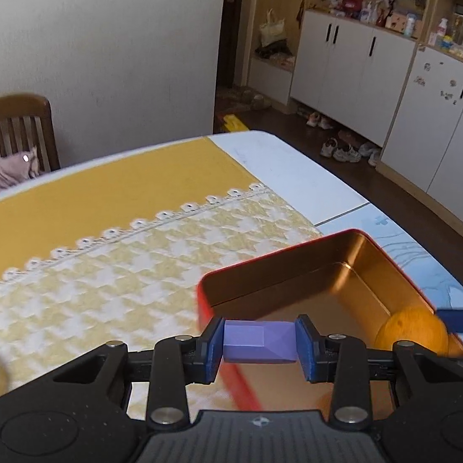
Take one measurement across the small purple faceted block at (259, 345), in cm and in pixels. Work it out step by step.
True size ≈ 2.0 cm
Edges: (259, 363), (260, 321)
Apparent size = √((260 - 259)² + (363 - 321)²) = 42 px
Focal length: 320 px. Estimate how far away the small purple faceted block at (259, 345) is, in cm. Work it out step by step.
Depth = focal length × true size / apparent size = 320 × 2.0 / 42 = 15.2 cm
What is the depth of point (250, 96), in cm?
261.0
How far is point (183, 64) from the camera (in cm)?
104.6
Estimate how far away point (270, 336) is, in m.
0.145
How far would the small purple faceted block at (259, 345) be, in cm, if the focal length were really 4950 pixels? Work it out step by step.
Depth = focal length × true size / apparent size = 4950 × 2.0 / 42 = 235.7 cm
